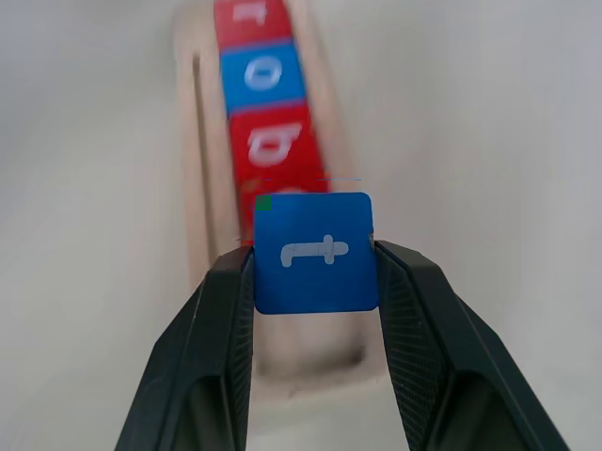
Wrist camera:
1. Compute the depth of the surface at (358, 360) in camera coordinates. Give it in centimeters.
About 11.4 centimeters from the camera.
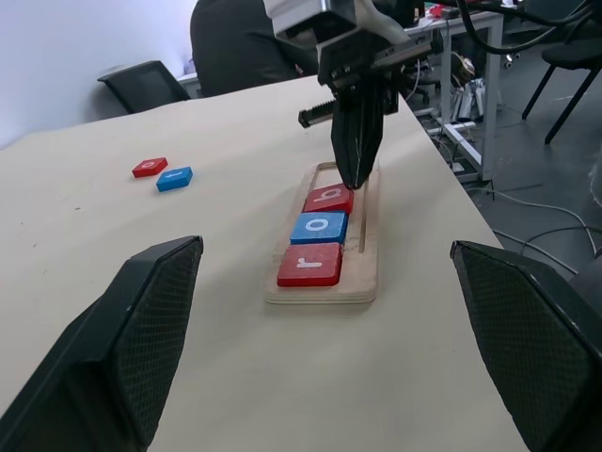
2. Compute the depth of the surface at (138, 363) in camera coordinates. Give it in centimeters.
About 6.3 centimeters from the camera.
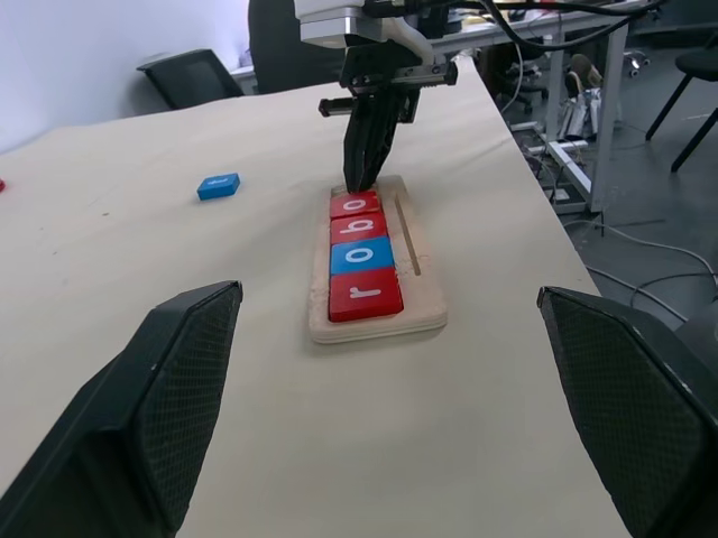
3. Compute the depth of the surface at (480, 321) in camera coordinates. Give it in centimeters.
About 20.4 centimeters from the camera.
